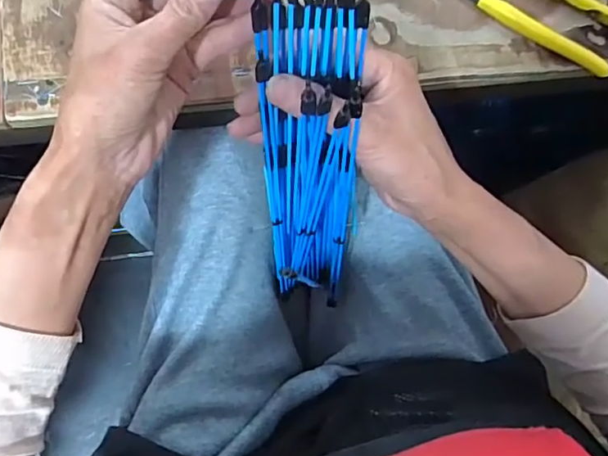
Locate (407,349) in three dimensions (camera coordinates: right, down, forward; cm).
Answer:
(8.5, 10.1, 45.1)

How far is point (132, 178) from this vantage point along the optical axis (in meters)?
0.284

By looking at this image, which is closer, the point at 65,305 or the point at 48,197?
the point at 48,197

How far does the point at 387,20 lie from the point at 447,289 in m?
0.224

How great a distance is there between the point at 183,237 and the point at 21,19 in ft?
0.664

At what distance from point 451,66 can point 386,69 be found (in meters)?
0.122

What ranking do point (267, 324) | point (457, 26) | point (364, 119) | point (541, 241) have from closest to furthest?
point (364, 119)
point (541, 241)
point (457, 26)
point (267, 324)

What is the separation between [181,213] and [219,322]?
0.311 ft

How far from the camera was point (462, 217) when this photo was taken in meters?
0.317

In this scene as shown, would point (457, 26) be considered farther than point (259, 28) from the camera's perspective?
Yes

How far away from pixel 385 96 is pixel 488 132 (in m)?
0.778

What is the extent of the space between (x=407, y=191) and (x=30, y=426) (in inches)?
10.40

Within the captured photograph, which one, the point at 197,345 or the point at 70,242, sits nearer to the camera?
the point at 70,242

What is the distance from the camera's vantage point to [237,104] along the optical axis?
31.4 centimetres

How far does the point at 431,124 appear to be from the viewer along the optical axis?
0.307 metres

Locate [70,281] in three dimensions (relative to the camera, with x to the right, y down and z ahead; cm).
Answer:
(-13.1, 3.0, 29.0)

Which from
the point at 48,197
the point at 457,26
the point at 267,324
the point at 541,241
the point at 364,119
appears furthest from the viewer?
the point at 267,324

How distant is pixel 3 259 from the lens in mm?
273

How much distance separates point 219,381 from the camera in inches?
17.15

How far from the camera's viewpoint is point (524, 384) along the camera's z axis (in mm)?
429

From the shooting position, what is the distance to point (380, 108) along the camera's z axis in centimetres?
30.0

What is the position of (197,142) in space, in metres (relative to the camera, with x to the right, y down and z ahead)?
(-0.088, -0.071, 0.429)

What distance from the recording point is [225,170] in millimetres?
424
